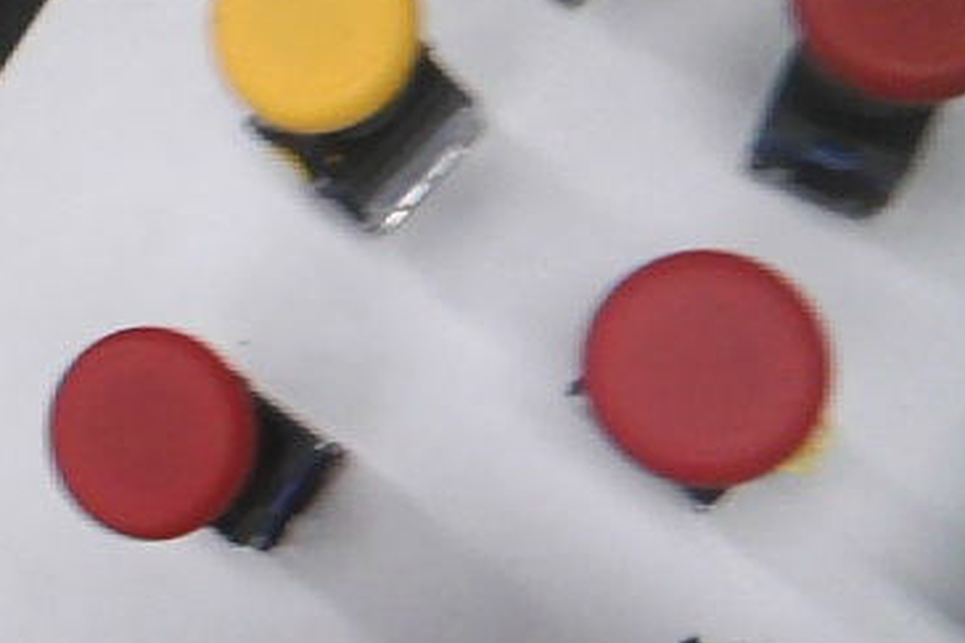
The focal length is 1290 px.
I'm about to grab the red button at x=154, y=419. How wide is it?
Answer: Best guess: 3.7 centimeters.
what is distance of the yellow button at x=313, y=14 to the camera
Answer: It's roughly 22.4 centimeters from the lens.
